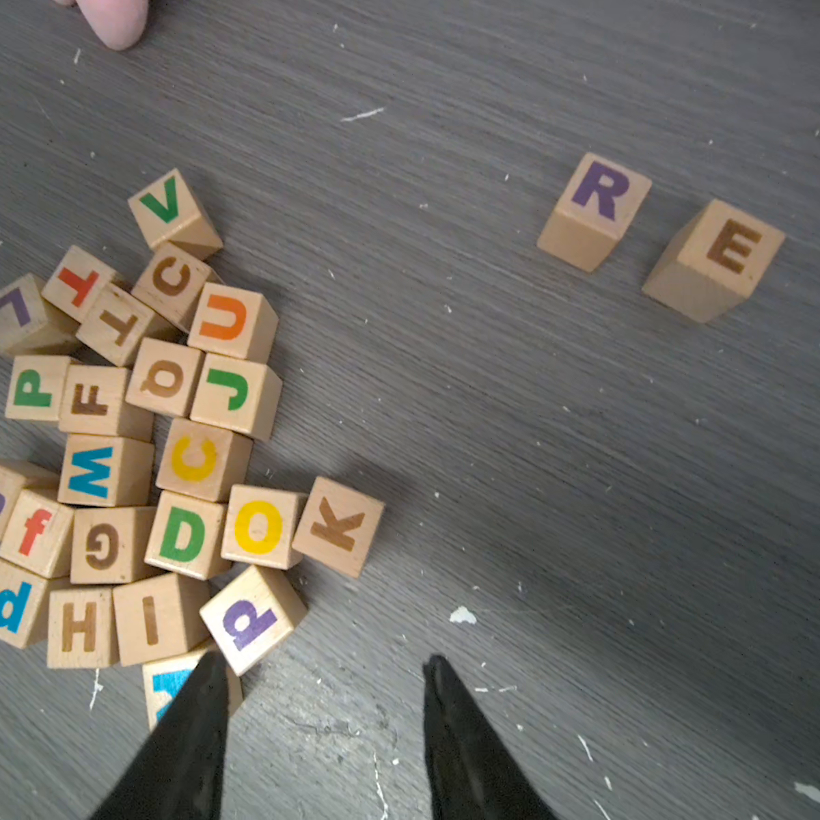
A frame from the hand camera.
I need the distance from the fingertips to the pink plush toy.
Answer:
324 millimeters.
